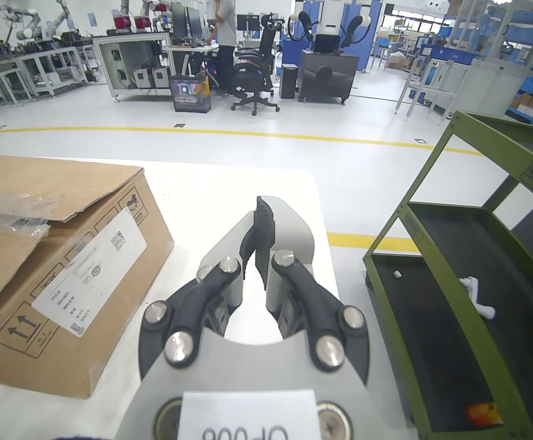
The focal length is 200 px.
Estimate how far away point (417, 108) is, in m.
3.24
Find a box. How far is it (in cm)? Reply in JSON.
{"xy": [83, 259], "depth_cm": 19.7}
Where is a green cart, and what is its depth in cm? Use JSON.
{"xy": [437, 250], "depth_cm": 55.8}
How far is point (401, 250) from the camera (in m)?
1.11
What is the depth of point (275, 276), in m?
0.09
